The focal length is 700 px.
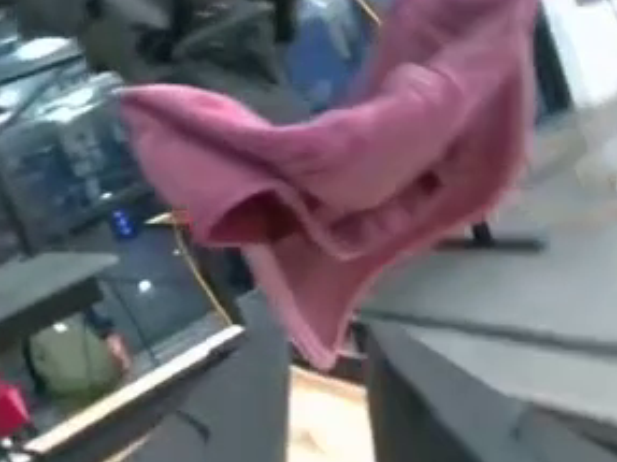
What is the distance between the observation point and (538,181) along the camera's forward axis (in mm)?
4262

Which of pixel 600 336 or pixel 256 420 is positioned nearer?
pixel 256 420

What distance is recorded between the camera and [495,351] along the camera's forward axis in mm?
2540

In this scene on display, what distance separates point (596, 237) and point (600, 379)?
46.15 inches

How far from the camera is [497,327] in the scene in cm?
268.3

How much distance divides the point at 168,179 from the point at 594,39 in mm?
5053

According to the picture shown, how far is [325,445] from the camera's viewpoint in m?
0.60

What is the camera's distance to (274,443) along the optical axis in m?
0.07

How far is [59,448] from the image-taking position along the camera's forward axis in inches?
30.38

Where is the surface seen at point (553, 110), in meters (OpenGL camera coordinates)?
(1.802, 0.889, -5.241)

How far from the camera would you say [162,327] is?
3745 millimetres

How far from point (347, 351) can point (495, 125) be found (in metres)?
0.52

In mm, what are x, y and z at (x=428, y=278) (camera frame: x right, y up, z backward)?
(589, -233, -3482)

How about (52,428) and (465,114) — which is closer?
(465,114)

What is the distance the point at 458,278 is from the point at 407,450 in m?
3.32

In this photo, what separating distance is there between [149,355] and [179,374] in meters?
2.97

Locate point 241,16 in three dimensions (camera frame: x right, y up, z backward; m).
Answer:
(-0.031, 0.098, -0.316)

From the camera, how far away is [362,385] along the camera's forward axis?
0.68m

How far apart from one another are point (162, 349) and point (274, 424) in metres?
3.82

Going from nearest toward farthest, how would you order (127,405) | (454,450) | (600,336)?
(454,450) < (127,405) < (600,336)

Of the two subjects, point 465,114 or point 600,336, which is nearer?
point 465,114

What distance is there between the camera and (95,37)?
0.33 m

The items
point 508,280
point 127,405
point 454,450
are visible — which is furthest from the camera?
point 508,280
